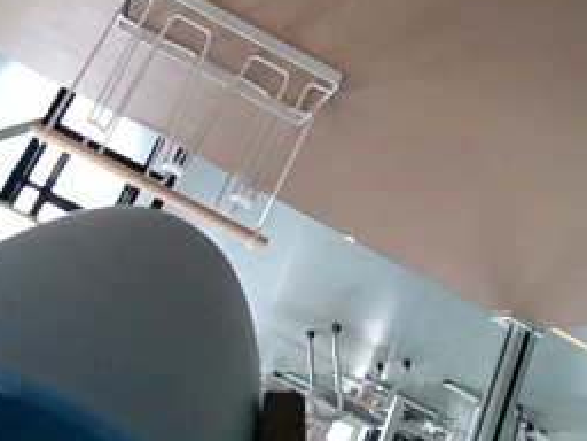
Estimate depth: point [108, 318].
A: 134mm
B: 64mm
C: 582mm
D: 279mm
A
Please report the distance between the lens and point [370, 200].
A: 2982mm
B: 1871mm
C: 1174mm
C
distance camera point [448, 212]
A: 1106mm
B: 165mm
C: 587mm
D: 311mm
A
